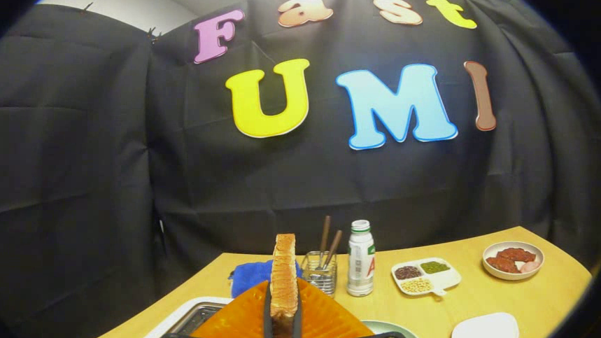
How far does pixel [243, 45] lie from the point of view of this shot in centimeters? Around 81.1 centimetres.
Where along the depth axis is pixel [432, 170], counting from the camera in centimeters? Around 64.3 centimetres.
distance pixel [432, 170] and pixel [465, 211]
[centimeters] Around 22.0 centimetres.
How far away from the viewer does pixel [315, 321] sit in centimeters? Around 8.2 centimetres.
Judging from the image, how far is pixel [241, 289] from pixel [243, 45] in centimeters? Around 99.0 centimetres.
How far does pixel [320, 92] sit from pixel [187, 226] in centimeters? Around 80.9 centimetres.
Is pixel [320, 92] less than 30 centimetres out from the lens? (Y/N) N.
